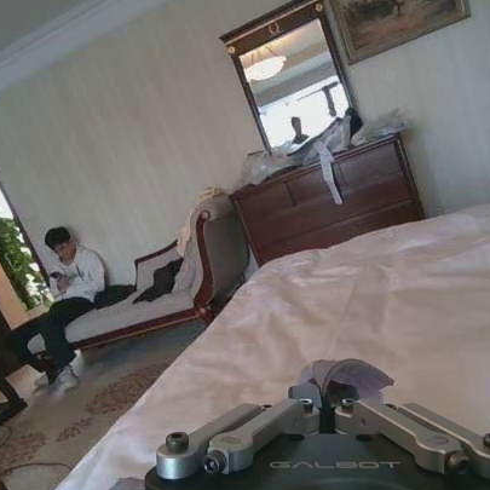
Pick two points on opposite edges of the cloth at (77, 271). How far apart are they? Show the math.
Physical size ≈ 43.2 cm
Opposite edges: (77, 248), (77, 297)
Apparent size = 297 - 248 = 49 px
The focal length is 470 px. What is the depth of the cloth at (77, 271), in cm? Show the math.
Depth = focal length * physical size / apparent size = 470 * 43.2 / 49 = 414.4 cm
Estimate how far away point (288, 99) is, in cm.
334.4
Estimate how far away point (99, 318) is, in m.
3.530
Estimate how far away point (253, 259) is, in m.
3.807
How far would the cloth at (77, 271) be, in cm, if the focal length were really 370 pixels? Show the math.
Depth = focal length * physical size / apparent size = 370 * 43.2 / 49 = 326.2 cm
